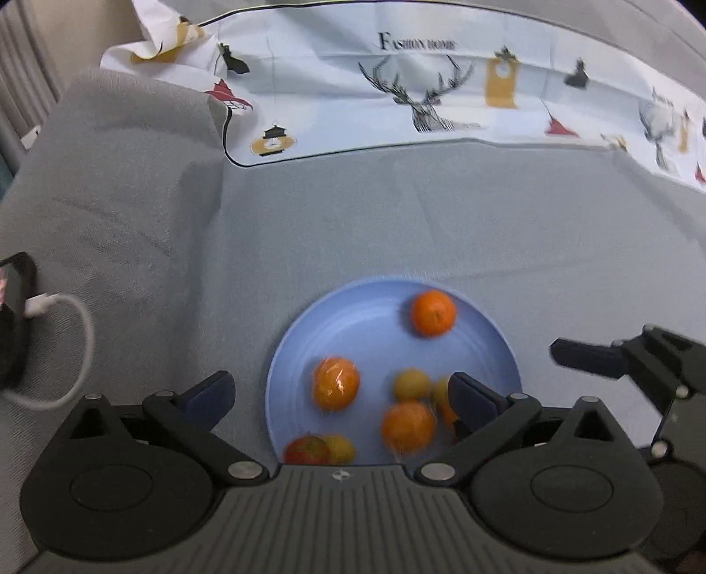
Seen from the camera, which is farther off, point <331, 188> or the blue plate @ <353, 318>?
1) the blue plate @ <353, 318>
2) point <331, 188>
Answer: 2
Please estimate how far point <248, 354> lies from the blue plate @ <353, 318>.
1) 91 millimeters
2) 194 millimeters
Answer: 1
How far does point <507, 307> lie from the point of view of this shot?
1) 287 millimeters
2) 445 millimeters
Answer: 1
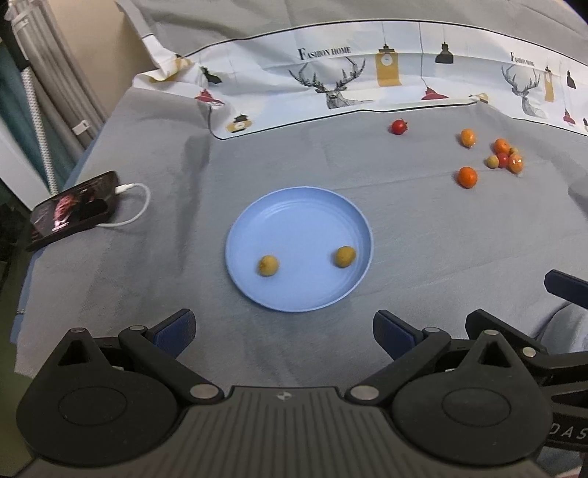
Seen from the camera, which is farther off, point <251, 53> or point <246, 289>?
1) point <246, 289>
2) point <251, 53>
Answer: 2
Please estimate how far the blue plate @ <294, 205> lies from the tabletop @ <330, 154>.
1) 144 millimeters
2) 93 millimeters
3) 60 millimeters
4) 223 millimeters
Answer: 1
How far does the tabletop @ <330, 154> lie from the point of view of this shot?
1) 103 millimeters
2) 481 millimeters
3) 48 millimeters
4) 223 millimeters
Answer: 2
